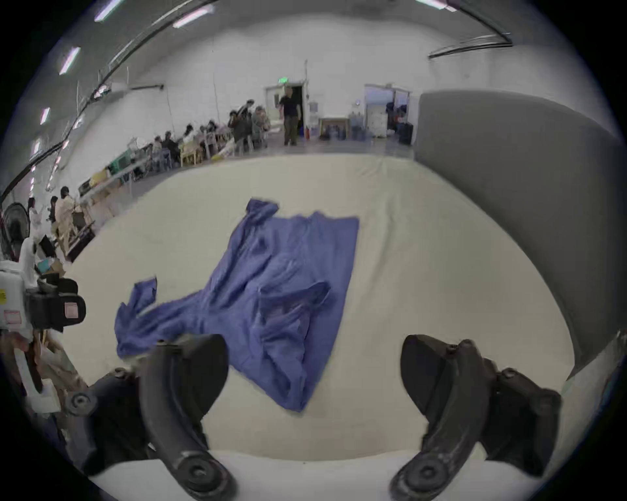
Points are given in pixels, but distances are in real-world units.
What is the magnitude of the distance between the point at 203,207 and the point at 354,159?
2.911 ft

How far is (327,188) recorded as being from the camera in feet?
2.16

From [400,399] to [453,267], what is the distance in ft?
0.96

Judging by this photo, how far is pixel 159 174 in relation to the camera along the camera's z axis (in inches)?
173.76

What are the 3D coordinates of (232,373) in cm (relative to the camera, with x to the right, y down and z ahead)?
(-11.1, 16.9, 20.2)

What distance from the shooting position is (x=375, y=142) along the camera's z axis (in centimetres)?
532.6

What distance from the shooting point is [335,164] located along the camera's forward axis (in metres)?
0.94

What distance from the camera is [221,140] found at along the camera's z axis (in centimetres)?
428.8

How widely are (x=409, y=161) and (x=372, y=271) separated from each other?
1085 mm

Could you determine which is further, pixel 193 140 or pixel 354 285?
pixel 193 140

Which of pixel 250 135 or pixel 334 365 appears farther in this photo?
pixel 250 135

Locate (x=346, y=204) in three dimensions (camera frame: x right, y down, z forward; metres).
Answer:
(0.103, -0.144, 0.555)

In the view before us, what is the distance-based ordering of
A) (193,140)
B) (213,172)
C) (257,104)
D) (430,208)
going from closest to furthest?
(430,208)
(213,172)
(193,140)
(257,104)

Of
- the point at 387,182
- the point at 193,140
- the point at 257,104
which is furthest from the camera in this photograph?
the point at 257,104

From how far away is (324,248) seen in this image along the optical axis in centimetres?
37.9

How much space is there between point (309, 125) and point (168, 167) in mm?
5001

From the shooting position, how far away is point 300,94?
16.182 ft

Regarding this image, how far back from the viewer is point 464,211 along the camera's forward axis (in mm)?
522

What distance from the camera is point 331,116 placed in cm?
537.0

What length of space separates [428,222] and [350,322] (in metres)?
0.39

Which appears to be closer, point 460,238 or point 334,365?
point 334,365

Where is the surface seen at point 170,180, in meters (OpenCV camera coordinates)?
(-1.130, -0.551, 1.111)

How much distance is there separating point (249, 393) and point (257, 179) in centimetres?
82.7
